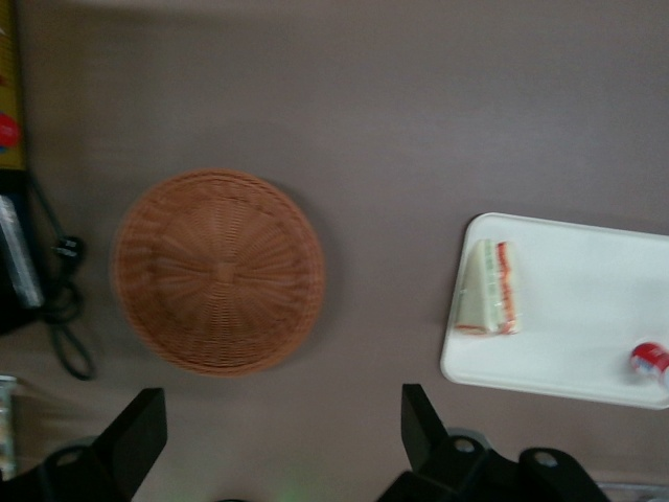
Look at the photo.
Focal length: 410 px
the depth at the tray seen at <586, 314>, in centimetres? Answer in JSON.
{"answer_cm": 61.1}
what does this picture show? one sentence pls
A wrist-camera view looking down at a grey-brown surface with a round wicker basket and a white tray carrying a sandwich wedge and a red and white can-like item.
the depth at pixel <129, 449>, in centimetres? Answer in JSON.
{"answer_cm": 11.4}
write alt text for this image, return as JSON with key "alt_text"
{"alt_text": "Overhead view of a round woven basket and a white tray holding a wrapped sandwich wedge and a red can, with black gripper parts at the bottom edge."}
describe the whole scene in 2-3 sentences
A round brown wicker basket sits empty on a plain grey-brown surface, with a white tray to its right holding a sandwich wedge and a red and white item. On the left edge there's a black cable with a plug next to some yellow and black objects. Two black gripper fingers poke in from the bottom.
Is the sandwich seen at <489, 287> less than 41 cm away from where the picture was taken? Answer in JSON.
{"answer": false}
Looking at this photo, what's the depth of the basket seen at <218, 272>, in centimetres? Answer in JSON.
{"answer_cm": 60.0}
